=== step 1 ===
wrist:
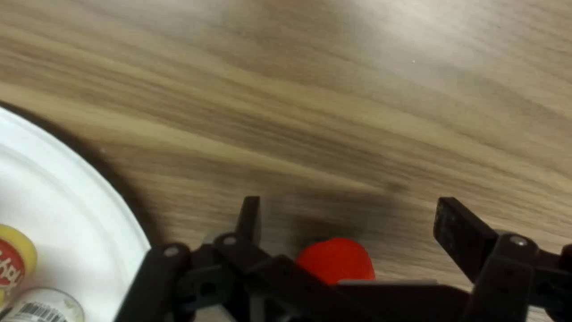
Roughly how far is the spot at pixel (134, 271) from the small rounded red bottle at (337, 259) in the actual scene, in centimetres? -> 10.4
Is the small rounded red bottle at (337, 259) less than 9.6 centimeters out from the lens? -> no
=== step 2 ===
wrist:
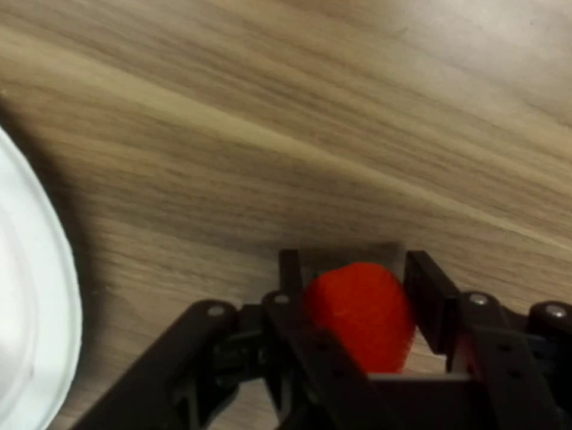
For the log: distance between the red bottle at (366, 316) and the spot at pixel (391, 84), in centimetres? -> 8.2
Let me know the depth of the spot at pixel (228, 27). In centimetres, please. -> 14.8
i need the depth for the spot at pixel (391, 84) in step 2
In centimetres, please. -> 15.7
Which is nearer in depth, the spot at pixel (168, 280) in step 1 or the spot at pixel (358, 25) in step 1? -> spot at pixel (168, 280) in step 1
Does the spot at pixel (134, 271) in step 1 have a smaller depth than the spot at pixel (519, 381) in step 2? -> no
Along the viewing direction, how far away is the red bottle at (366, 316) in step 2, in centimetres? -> 14.4
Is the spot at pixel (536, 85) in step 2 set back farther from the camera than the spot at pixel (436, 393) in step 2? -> yes
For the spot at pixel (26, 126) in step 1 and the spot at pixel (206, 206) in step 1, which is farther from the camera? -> spot at pixel (206, 206) in step 1
